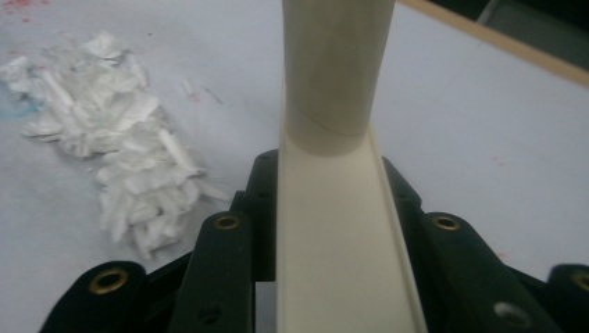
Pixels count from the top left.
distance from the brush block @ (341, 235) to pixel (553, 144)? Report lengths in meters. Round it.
~0.28 m
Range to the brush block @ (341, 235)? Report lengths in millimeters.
Roughly 73 mm from the viewpoint.
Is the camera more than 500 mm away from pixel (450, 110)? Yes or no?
No.
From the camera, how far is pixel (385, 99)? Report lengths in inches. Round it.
10 in, roughly.
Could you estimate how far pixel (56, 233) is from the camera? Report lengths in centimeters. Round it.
Depth: 15 cm.
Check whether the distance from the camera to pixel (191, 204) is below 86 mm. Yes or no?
No.
